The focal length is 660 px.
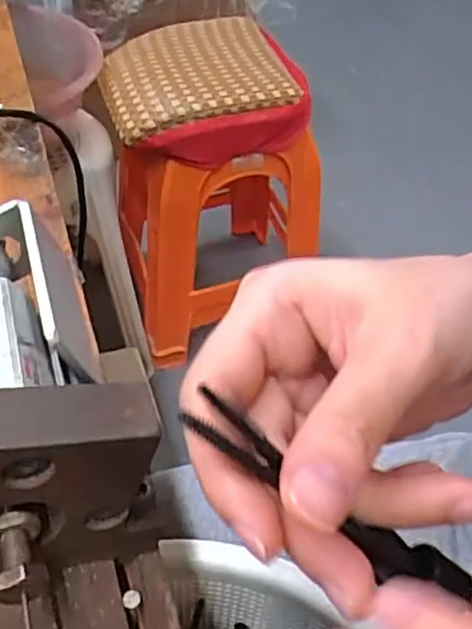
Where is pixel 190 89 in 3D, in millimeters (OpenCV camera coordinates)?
(-66, -328, 944)

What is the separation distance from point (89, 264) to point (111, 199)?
1.439 ft

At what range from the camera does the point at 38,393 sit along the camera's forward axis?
177mm

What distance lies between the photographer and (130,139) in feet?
3.09

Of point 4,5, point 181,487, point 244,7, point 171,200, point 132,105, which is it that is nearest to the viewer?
point 181,487

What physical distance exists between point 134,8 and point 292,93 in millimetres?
652

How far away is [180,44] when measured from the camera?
1046 millimetres

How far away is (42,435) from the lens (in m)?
0.17

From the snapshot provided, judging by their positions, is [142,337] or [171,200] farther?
[142,337]

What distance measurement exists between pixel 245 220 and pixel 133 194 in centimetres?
28.1

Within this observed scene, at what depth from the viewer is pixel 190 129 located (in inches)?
36.71

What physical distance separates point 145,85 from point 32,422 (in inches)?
33.78

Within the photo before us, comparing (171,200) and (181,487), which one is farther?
(171,200)

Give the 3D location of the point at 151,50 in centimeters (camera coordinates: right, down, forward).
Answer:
(-13.3, -41.6, 101.1)

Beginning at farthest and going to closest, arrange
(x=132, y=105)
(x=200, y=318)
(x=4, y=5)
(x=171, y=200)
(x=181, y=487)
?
(x=200, y=318) → (x=171, y=200) → (x=132, y=105) → (x=4, y=5) → (x=181, y=487)

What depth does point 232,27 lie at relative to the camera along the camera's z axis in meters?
1.12

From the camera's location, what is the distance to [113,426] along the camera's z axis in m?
0.18

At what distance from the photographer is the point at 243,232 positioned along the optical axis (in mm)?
1499

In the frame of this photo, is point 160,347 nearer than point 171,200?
No

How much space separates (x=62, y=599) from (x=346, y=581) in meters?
0.10

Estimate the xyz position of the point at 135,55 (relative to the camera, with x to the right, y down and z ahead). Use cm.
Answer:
(-15.8, -40.8, 101.1)

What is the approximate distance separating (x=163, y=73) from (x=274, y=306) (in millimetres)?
853

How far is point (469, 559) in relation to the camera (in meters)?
0.39
